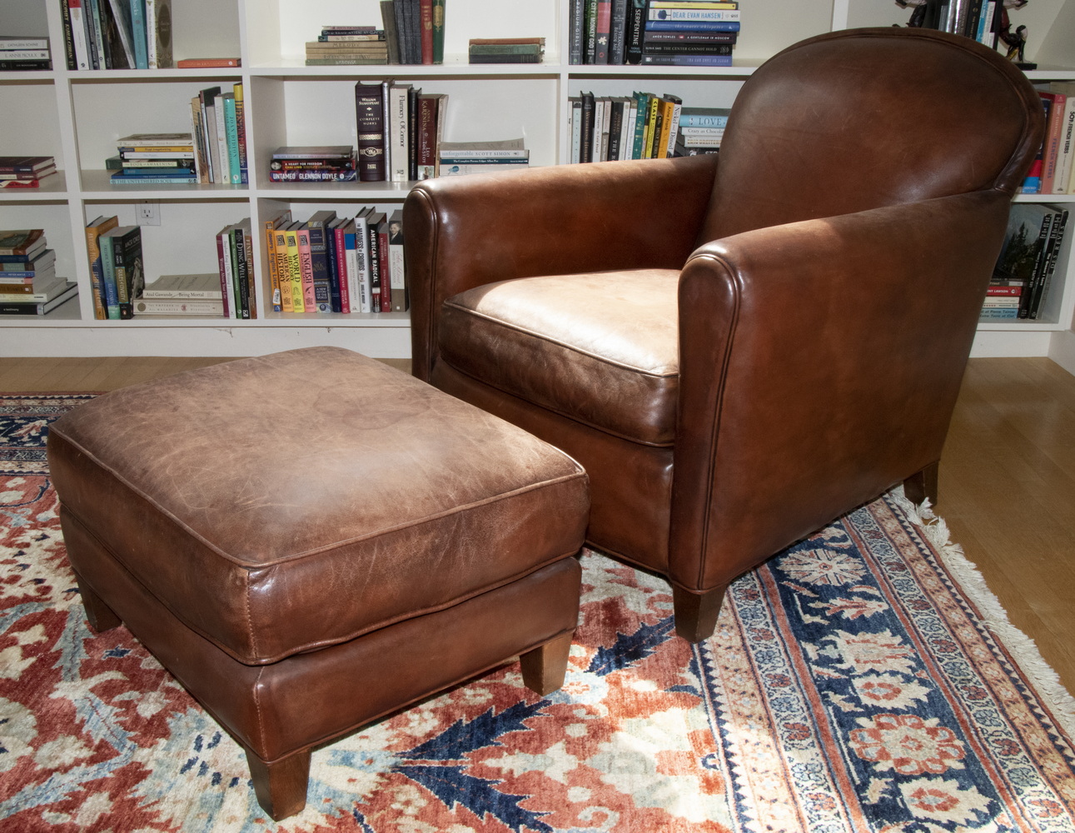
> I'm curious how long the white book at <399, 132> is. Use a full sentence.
The physical length of the white book at <399, 132> comes to roughly 0.23 m.
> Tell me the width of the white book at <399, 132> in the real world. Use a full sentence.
Edge to edge, the white book at <399, 132> spans 0.05 m.
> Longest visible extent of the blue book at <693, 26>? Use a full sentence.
The maximum extent of the blue book at <693, 26> is roughly 0.21 m.
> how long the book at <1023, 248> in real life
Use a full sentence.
Measured end to end, the book at <1023, 248> is approximately 0.28 m.
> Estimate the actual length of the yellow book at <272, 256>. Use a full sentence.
In the real world, the longest dimension of the yellow book at <272, 256> is about 0.23 m.
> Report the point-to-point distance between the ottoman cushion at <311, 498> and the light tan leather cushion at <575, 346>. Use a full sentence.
The vector from the ottoman cushion at <311, 498> to the light tan leather cushion at <575, 346> has a length of 0.61 m.
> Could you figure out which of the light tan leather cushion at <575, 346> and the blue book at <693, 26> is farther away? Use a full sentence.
Checking the light tan leather cushion at <575, 346> against the blue book at <693, 26>, the farther from the camera turns out to be the blue book.
